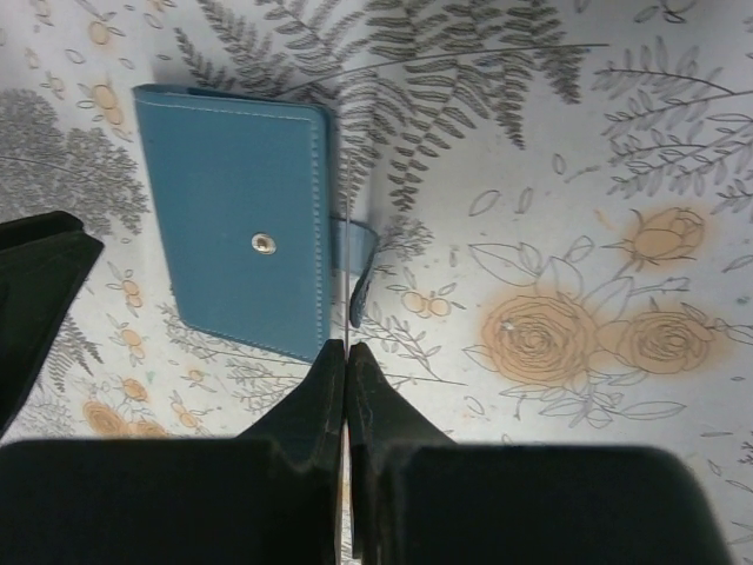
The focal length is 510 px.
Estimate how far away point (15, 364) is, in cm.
19.3
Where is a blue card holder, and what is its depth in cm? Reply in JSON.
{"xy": [240, 155], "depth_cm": 17.1}
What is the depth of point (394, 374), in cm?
22.3
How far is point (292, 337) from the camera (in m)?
0.207
